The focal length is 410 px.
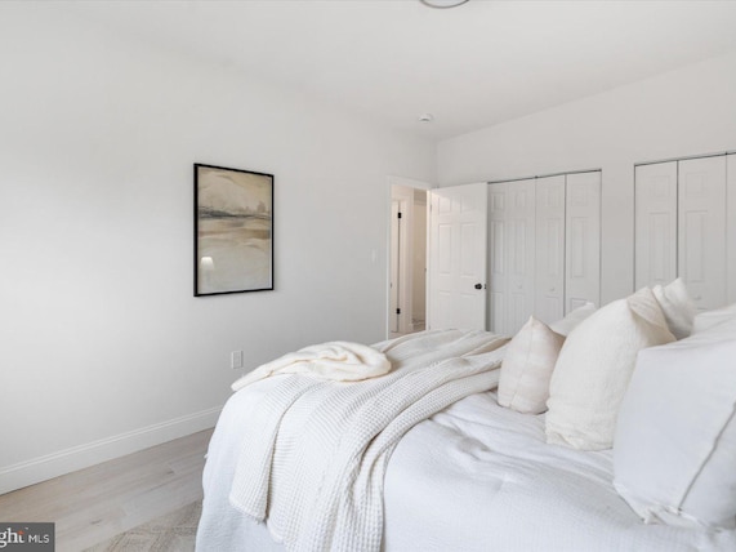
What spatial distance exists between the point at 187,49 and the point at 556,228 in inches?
135

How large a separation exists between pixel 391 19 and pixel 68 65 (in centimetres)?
188

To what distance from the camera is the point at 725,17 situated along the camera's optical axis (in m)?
2.43

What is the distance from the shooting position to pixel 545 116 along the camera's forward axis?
155 inches

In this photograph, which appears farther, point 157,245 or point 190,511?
point 157,245

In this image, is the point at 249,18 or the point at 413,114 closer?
the point at 249,18

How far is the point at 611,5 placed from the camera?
2.30m

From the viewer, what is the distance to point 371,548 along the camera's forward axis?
3.39 feet

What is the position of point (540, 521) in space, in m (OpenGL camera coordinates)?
(0.36, -0.51, -0.85)

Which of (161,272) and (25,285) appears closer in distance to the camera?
(25,285)

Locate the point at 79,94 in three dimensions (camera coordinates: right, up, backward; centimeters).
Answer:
(-168, 106, -244)

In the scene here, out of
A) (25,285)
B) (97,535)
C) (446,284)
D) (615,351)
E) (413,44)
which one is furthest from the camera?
(446,284)

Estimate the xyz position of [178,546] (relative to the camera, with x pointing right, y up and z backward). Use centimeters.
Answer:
(-82, -117, -180)

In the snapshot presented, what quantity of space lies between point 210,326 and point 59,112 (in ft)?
5.18

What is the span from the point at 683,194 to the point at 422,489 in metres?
3.44

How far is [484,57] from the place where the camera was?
2879mm

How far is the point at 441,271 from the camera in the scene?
4.84 m

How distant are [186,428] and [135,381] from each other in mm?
503

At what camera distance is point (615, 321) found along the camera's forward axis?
1.08 metres

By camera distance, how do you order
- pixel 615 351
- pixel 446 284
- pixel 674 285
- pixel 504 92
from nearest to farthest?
pixel 615 351 < pixel 674 285 < pixel 504 92 < pixel 446 284

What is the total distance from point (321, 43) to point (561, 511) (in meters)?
2.86

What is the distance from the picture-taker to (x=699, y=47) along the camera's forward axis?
279 cm

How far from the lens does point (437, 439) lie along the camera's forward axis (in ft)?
3.86
